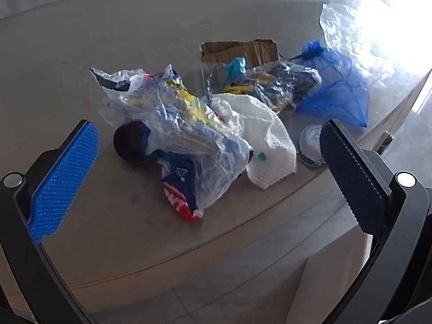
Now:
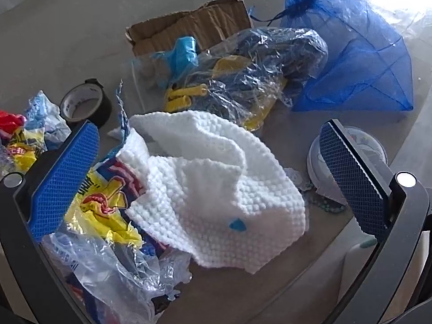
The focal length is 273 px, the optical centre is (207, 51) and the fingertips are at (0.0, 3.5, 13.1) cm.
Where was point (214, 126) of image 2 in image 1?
[259, 104]
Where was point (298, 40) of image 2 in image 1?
[306, 73]
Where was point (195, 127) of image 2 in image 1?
[250, 102]
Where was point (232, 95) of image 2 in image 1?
[266, 94]
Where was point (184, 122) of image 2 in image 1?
[244, 99]
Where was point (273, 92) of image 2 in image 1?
[288, 97]
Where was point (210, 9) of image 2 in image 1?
[256, 44]
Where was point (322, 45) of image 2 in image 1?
[318, 79]
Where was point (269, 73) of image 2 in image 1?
[287, 86]
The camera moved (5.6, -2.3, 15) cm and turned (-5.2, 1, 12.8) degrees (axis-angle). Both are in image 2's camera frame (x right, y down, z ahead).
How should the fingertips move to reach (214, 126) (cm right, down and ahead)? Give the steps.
Match in image 1: (259, 104)
Lens distortion: small
With the camera's turn undone = (259, 104) rotated by (5.2, -1, -12.8) degrees = (261, 67)
Shift in y = 67 - 126 = -59 px
Pixels from centre = 67 - 51 = 16 px
Depth = (focal length · move down - pixels from centre · move ahead) / shift = (273 · (-2.3) - 16 · 15) / (-59) = (-627.9 - 240) / (-59) = -867.9 / (-59) = 14.7 cm
Right of the camera ≈ 0.4 cm
Down from the camera ≈ 4.2 cm
From the fingertips = (right, down, depth) - fingertips = (0.4, 4.2, 14.7) - (0.0, 3.5, 13.1) = (0.4, 0.7, 1.6) cm
Between the fingers? maybe
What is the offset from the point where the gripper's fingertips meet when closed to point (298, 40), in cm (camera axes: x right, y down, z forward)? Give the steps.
Match in image 1: (306, 73)
Lens distortion: small
With the camera's turn undone = (306, 73) rotated by (5.2, -1, -12.8) degrees = (300, 27)
Shift in y = 27 - 40 = -13 px
Pixels from centre = 27 - 51 = -24 px
Depth = (focal length · move down - pixels from centre · move ahead) / shift = (273 · (-2.3) - (-24) · 15) / (-13) = (-627.9 - (-360)) / (-13) = -267.9 / (-13) = 20.6 cm
Right of the camera ≈ 7.2 cm
Down from the camera ≈ -0.9 cm
From the fingertips = (right, down, depth) - fingertips = (7.2, -0.9, 20.6) - (0.0, 3.5, 13.1) = (7.2, -4.4, 7.5) cm
Between the fingers? no
